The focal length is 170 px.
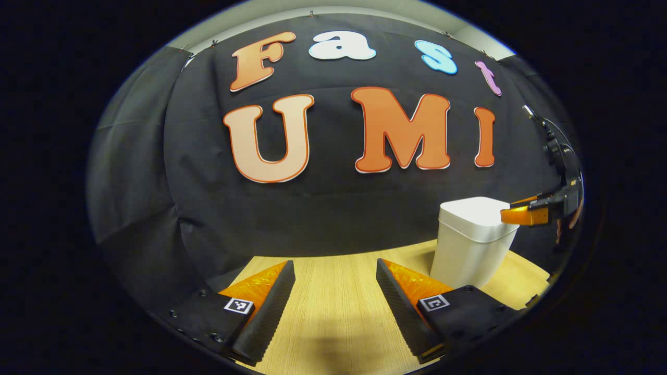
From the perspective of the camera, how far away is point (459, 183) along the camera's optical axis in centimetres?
49.3

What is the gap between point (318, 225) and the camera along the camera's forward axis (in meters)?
0.545

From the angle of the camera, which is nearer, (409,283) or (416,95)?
(409,283)

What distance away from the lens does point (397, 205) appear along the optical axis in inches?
20.83

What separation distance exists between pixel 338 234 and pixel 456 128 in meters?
0.613

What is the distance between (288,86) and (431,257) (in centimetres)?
84.7

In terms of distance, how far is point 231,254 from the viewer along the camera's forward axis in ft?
1.817

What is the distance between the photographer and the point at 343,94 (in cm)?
42.0

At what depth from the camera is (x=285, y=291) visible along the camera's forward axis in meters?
0.104

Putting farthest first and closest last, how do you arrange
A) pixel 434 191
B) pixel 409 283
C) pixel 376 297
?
pixel 434 191 → pixel 376 297 → pixel 409 283

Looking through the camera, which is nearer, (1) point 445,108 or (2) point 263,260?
(1) point 445,108

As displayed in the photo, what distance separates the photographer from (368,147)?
461 mm

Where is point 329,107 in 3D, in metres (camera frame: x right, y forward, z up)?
(-0.009, 0.429, 0.276)

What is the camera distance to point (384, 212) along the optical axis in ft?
1.755

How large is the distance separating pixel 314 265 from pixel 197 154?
632 millimetres

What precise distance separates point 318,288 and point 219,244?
0.429m

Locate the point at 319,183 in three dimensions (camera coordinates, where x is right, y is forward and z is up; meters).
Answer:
(-0.040, 0.495, 0.024)
